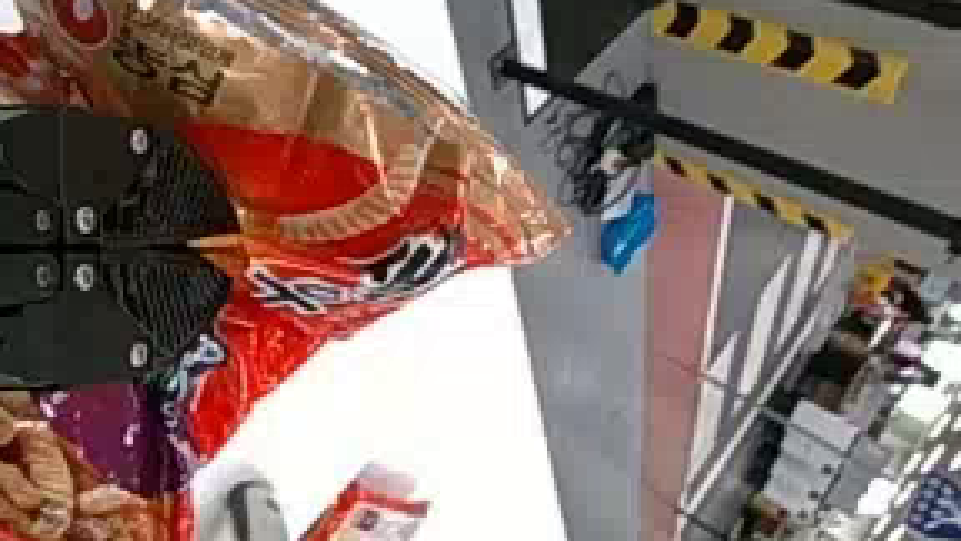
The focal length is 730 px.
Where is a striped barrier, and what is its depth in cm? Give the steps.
Location: (859, 71)
Opposite edges: (656, 20), (899, 81)
Apparent span = sqrt((899 - 656)^2 + (81 - 20)^2) = 251 px
Actual span: about 76.2 cm
Depth = focal length * actual span / apparent span = 730 * 76.2 / 251 = 221.6 cm
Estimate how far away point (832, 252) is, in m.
7.995
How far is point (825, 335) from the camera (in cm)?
1042.2
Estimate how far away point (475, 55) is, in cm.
184.7
